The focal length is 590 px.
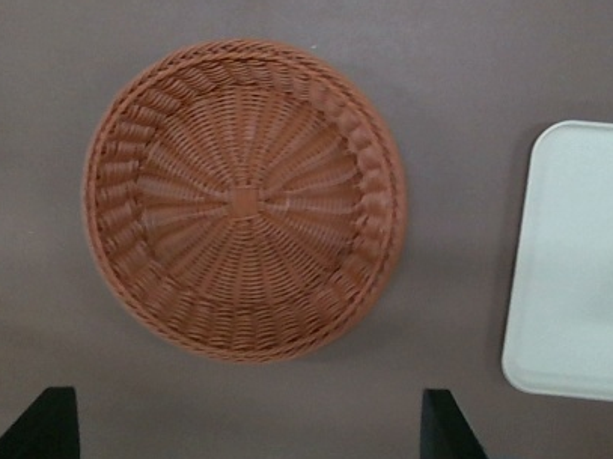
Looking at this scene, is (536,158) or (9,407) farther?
(9,407)

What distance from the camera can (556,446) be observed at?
0.598 meters

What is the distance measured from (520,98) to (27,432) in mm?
516

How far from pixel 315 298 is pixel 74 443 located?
1.379 feet

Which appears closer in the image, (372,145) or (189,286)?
(372,145)

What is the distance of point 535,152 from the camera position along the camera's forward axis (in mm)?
542

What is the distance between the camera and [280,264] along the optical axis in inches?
22.45

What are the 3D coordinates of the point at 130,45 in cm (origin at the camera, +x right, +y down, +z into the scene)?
(-17.0, -17.8, 55.4)

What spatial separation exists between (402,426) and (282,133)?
322 mm

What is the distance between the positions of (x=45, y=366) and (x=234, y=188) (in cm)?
28.6

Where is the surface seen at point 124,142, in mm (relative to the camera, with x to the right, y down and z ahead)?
(-169, -81, 537)

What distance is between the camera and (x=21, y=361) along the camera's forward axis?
623 millimetres

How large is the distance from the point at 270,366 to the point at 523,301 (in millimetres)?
259

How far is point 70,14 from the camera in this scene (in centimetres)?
55.3

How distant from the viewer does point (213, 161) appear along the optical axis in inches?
21.87

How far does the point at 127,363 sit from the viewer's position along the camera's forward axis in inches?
24.22

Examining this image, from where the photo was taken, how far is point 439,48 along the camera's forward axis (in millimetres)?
536

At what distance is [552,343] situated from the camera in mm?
577

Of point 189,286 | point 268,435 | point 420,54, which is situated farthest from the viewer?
point 268,435

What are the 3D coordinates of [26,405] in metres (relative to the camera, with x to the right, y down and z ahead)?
(-0.304, 0.191, 0.632)

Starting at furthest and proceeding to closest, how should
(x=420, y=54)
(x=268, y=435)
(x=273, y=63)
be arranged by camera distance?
(x=268, y=435)
(x=420, y=54)
(x=273, y=63)

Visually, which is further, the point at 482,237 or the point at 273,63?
the point at 482,237

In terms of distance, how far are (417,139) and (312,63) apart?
13.0cm
